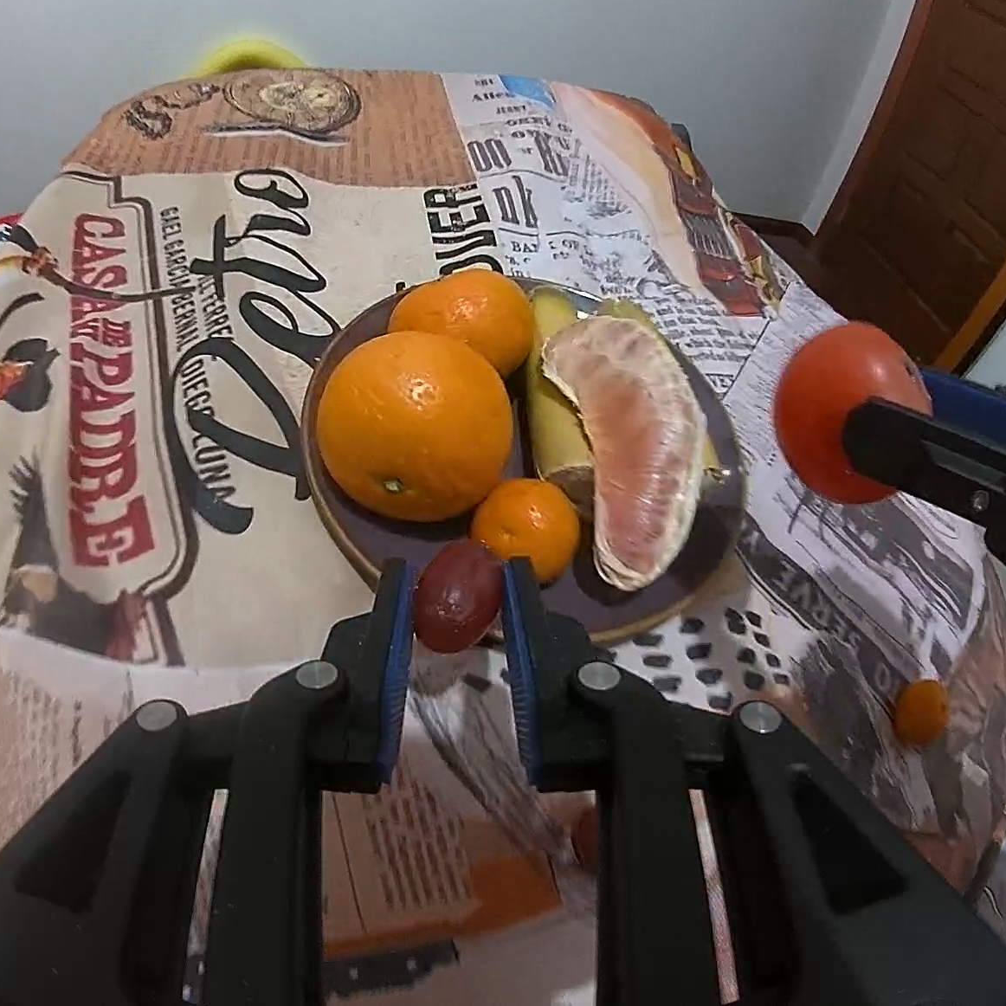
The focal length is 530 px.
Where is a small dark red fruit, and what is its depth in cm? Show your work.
Pixel: (454, 596)
Endpoints: (423, 571), (492, 625)
Apparent size = √((492 - 423)² + (625 - 571)²) = 88 px
Physical size ≈ 2.0 cm
Distance from the camera = focal length · physical size / apparent size = 530 · 2.0 / 88 = 12.0 cm
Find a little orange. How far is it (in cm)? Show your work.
Pixel: (525, 528)
Endpoints: (485, 499), (577, 549)
Apparent size = √((577 - 485)² + (549 - 499)²) = 105 px
Physical size ≈ 3.6 cm
Distance from the camera = focal length · physical size / apparent size = 530 · 3.6 / 105 = 18.2 cm
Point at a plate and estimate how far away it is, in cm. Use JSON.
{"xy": [667, 612], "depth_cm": 17.3}
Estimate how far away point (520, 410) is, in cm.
23.1
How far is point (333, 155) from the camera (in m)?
0.376
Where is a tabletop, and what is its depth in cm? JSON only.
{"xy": [27, 418], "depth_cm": 18.2}
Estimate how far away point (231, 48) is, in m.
0.842
